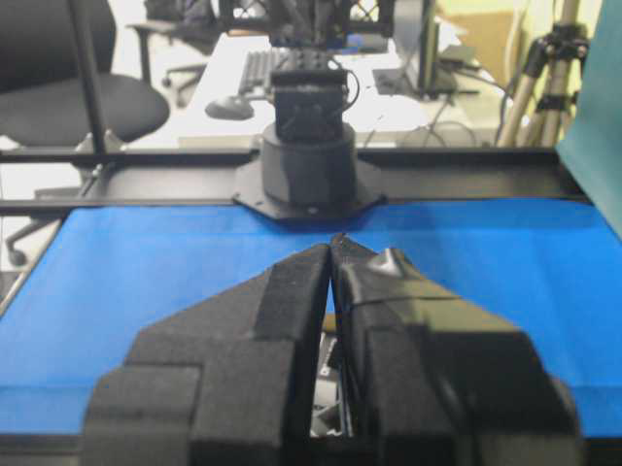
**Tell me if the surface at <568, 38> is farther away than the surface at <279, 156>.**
yes

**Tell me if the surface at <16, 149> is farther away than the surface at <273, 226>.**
yes

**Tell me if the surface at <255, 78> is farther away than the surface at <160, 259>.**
yes

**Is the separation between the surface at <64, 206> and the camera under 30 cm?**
no

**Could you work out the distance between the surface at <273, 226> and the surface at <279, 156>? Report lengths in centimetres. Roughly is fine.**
9 cm

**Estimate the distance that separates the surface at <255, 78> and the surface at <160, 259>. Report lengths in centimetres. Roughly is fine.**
78 cm

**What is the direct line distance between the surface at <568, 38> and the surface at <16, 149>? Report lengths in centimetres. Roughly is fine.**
90 cm

